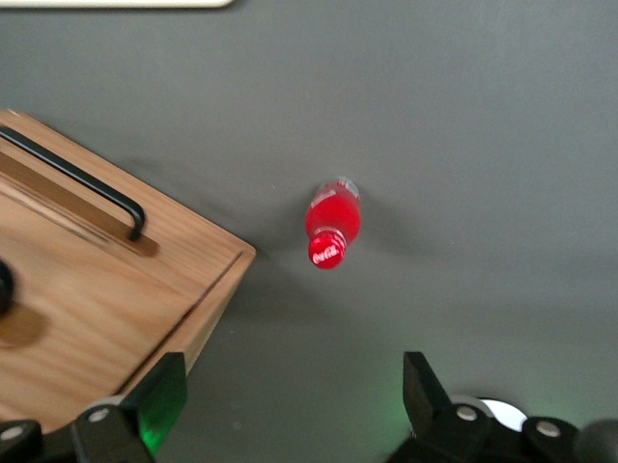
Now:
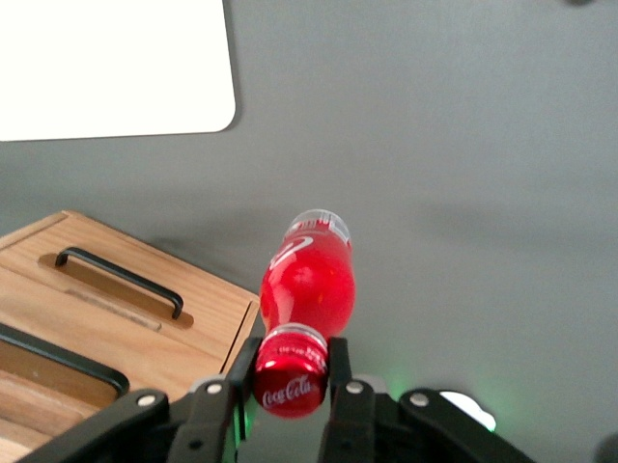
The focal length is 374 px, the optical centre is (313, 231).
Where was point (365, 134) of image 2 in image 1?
[411, 23]
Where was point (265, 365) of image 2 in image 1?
moved
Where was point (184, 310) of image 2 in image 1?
[149, 235]
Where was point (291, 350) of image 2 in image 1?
moved
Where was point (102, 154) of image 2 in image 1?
[67, 36]
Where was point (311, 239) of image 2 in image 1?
moved
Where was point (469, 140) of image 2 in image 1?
[550, 38]
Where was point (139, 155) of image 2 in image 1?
[115, 40]
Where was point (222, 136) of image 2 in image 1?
[224, 17]
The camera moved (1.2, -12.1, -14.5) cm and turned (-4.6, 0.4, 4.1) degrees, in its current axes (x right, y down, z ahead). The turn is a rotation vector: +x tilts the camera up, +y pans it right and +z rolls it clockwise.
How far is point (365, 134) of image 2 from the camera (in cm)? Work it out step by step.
In image 1: (411, 23)
Lens distortion: small
Corrected for the turn = (411, 23) rotated by (4.6, -0.4, -4.1) degrees = (396, -25)
Disparity in y = -25 - 134 = -159 px
Pixels from centre = -25 - 231 = -256 px
Depth = (focal length · move down - pixels from centre · move ahead) / disparity = (374 · (-12.1) - (-256) · (-14.5)) / (-159) = (-4525.4 - 3712) / (-159) = -8237.4 / (-159) = 51.8 cm
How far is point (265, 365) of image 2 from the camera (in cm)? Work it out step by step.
In image 1: it moved, so can't triangulate
Depth ≈ 12.8 cm
